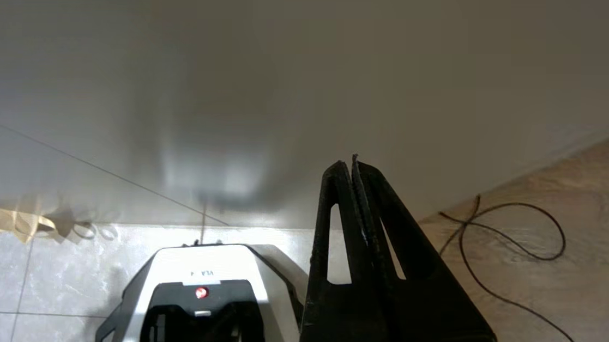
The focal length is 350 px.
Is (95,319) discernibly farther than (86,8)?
Yes

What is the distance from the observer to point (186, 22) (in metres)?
0.191

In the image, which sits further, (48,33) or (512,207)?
(512,207)

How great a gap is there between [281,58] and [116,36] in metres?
0.097

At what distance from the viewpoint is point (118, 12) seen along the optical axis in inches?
7.38

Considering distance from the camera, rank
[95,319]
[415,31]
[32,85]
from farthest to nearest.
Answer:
[95,319]
[32,85]
[415,31]

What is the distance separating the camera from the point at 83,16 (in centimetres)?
19.1

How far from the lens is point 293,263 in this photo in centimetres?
103.0

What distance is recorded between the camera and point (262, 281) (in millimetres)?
842

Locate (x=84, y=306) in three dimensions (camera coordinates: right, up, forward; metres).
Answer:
(-0.657, -0.406, 1.023)

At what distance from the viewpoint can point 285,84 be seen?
246 mm

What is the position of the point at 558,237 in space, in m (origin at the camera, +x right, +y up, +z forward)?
(0.817, -0.215, 1.114)

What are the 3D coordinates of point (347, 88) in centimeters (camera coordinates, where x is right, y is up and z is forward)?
(3.0, 5.7, 24.6)

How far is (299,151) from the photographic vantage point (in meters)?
0.381

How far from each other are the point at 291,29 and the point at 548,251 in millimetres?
1251

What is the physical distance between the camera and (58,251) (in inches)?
41.76

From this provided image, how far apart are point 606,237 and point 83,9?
1.457 m

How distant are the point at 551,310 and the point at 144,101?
127.7 cm

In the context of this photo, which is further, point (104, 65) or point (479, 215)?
point (479, 215)

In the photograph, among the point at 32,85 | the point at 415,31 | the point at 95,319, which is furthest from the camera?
the point at 95,319

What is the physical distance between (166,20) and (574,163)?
137.4 cm

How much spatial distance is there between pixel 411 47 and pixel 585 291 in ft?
4.184

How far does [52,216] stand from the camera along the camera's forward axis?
988 millimetres
